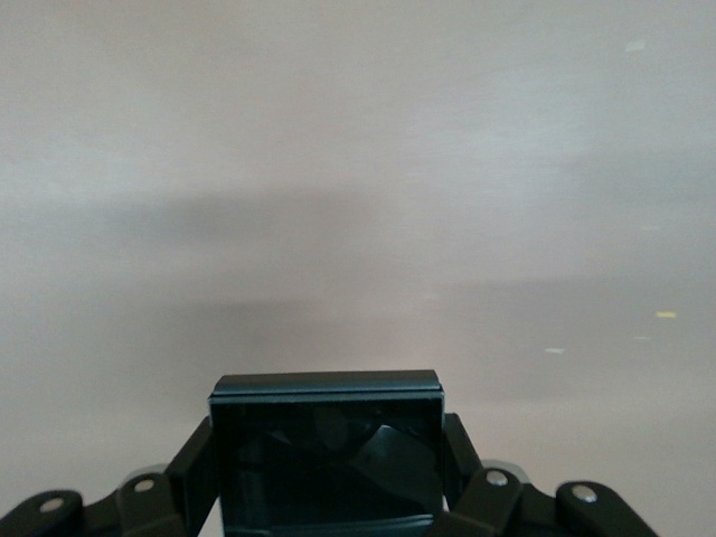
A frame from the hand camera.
Between the spot seen at (324, 452) and point (295, 149), which is at greater depth? Answer in a sentence.
That would be point (295, 149).
Guess how far point (71, 166) is from the lens. In cm, please. Answer in a sentence.
I'd estimate 28.5 cm.
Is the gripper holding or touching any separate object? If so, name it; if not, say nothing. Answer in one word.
Unclear
Please determine how far apart the spot seen at (324, 452) and point (295, 149) are. In cm, please. Tell me briefly.
Close to 20.2 cm.
So which is further, point (256, 137) or point (354, 450)? Answer in a sentence.
The farther one is point (256, 137).
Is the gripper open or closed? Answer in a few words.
Can't tell for sure
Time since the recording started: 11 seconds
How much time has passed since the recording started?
11 seconds have passed since the recording started.
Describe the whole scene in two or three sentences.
A plain, pale grey surface with soft shadows and reflections fills most of the view. A few tiny whitish specks and one yellow speck are on the right side. At the bottom is a glossy black, box-like part with black arms and silver screws on both sides.
